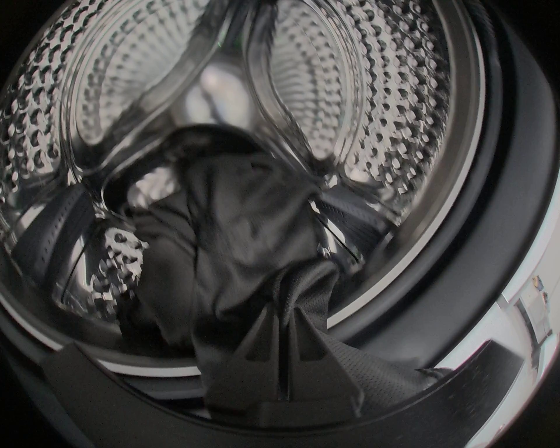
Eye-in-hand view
Operator: Who's closer to the camera, the surface at (361, 151) or the surface at (379, 136)?
Robot: Pretty sure it's the surface at (379, 136).
Operator: Give me the direct distance from the surface at (361, 151) to the surface at (166, 201). Use mm.
Robot: Roughly 302 millimetres.
Operator: How far does the camera sit from the surface at (159, 111)? Use mm.
Robot: 113 millimetres from the camera.
Operator: For the log: distance between the surface at (379, 136) and the surface at (344, 89)? Use mm.
Robot: I get 119 millimetres.
Operator: At what distance from the camera does the surface at (342, 188) appear? Use mm.
Robot: Somewhere near 273 millimetres.
Operator: In three-dimensional space, how far apart are the surface at (342, 188) and the surface at (189, 101)? Use mm.
Robot: Roughly 275 millimetres.
